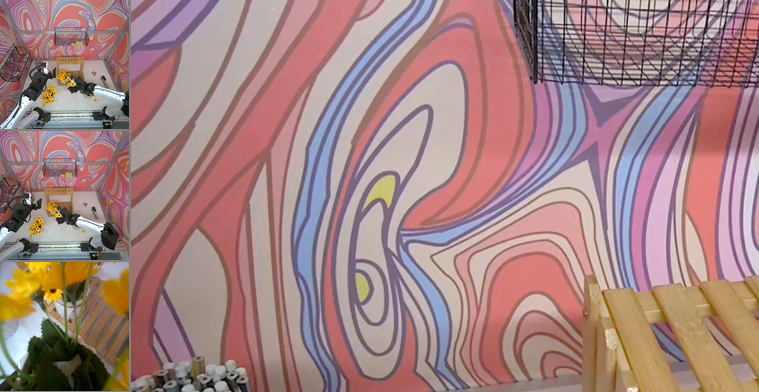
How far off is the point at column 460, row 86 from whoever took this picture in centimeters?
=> 54.7 centimetres.
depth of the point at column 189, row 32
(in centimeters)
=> 54.2 centimetres.
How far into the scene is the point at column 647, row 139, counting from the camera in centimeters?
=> 55.8 centimetres.
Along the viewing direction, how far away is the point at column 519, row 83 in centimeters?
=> 54.4 centimetres.
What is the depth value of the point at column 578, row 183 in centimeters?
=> 57.8 centimetres.
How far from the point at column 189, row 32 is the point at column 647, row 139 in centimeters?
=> 40.1 centimetres.
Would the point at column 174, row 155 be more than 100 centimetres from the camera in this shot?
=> No.
